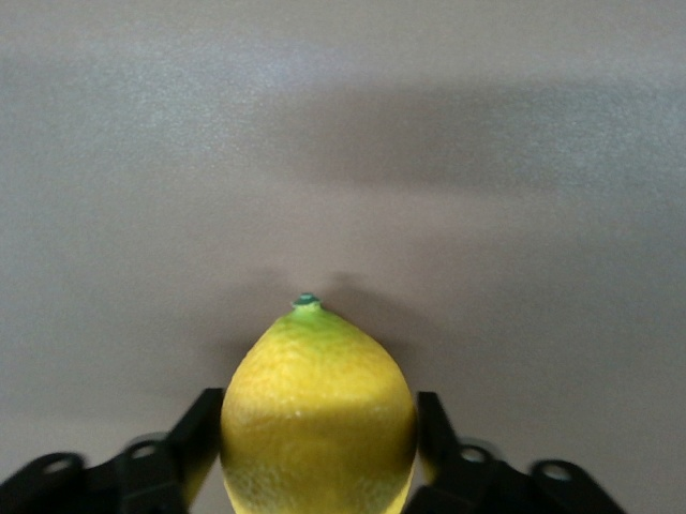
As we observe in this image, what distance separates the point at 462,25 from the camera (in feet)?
0.422

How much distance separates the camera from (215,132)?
0.463ft

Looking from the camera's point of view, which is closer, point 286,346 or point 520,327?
point 286,346

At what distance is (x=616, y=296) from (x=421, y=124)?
9.8 centimetres

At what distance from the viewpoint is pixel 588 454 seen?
6.99 inches

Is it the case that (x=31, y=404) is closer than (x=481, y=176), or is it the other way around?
(x=481, y=176)

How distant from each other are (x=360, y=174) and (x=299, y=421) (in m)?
0.082

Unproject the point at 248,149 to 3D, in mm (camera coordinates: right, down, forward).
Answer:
(-34, -39, 143)

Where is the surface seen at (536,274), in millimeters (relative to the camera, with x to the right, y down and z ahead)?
(70, 5, 153)

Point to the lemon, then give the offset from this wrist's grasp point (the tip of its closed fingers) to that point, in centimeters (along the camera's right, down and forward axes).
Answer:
[318,418], offset (0.3, -1.9, -4.9)

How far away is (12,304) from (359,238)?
141 mm

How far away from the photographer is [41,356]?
171 millimetres

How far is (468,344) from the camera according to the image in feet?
0.535

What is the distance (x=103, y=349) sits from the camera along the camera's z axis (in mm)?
170

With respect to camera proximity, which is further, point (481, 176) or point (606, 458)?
point (606, 458)

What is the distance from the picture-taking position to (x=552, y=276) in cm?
15.3

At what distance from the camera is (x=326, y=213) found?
149 mm

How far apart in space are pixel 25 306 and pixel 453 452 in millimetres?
169
